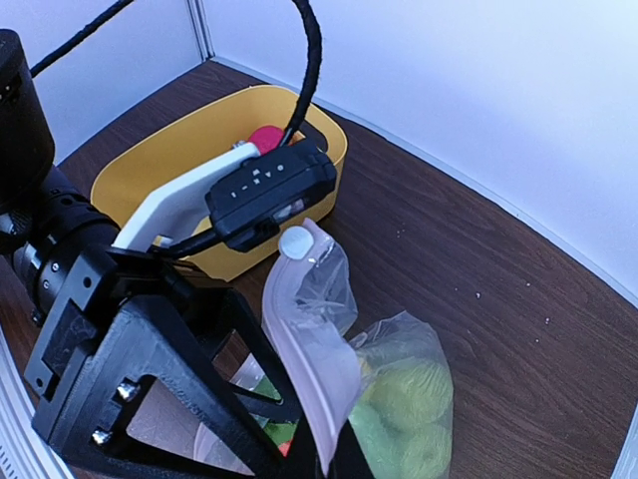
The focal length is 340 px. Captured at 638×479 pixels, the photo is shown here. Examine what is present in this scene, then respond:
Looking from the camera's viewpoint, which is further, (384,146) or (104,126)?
(104,126)

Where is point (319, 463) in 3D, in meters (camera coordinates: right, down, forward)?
(-0.001, 0.051, 0.064)

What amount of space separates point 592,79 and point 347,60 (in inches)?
15.41

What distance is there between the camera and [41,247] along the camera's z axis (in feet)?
0.362

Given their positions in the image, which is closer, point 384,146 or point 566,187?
point 566,187

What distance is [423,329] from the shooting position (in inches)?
15.24

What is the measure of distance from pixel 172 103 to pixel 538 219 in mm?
747

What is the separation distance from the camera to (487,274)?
1.396 ft

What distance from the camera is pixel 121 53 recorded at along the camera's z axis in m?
0.583

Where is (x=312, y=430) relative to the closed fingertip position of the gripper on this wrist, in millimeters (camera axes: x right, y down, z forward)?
(-4, -8, -20)

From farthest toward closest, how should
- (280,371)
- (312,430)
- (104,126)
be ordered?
(104,126) > (280,371) > (312,430)

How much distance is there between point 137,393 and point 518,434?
16.35 inches

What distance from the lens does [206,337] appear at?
17.2 cm

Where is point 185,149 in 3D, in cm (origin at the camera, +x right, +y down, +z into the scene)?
(-20.2, -12.9, 45.7)

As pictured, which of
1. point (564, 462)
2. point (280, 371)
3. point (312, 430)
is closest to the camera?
point (312, 430)

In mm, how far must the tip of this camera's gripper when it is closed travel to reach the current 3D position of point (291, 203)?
77

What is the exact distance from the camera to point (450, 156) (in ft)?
1.741

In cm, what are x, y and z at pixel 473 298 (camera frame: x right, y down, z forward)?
(19.4, 8.0, 40.8)

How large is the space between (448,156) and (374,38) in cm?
22.8

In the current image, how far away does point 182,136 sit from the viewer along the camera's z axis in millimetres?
441

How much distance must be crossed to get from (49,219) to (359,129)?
1.739 ft

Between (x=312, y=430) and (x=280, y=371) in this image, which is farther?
(x=280, y=371)

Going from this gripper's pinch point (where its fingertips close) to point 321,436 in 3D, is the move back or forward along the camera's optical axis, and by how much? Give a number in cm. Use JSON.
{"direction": "back", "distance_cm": 2.3}

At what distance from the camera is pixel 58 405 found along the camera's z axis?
71 mm

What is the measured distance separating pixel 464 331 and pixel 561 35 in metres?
0.385

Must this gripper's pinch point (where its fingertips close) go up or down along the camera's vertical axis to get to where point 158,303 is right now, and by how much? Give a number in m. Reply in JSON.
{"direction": "up", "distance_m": 0.036}

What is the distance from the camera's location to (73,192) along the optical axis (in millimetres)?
136
